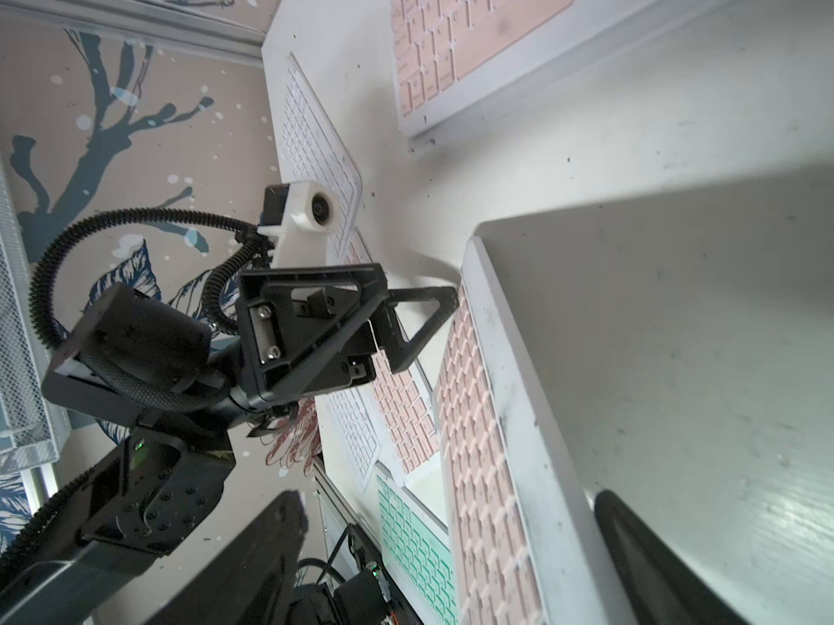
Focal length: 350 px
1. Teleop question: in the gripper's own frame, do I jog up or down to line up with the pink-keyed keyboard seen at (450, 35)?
It's up in the gripper's frame.
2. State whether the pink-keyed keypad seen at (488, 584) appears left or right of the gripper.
It's right for the pink-keyed keypad seen at (488, 584).
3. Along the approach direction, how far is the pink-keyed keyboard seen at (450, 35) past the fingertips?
It's 207 millimetres.
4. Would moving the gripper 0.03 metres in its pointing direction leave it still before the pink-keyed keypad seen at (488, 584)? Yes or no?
No.
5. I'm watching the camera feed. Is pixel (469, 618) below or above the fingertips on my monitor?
Pixel (469, 618) appears below the fingertips in the photo.
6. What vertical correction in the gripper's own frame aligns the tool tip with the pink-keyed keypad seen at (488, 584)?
Shift 60 millimetres down.
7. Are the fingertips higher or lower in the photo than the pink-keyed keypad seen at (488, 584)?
In the photo, the fingertips appear higher than the pink-keyed keypad seen at (488, 584).
